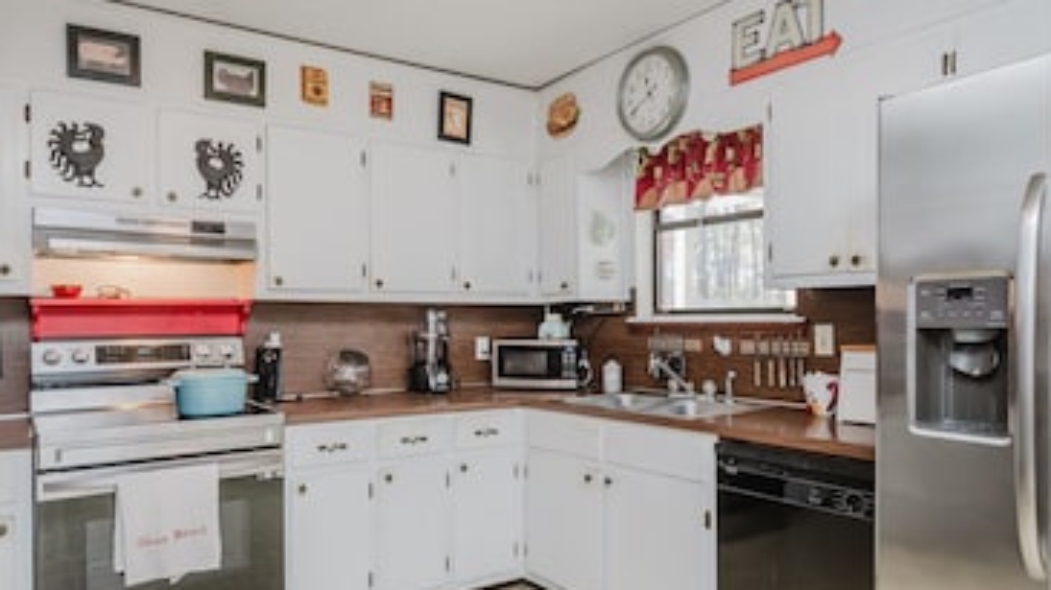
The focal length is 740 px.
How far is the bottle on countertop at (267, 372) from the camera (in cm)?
338.1
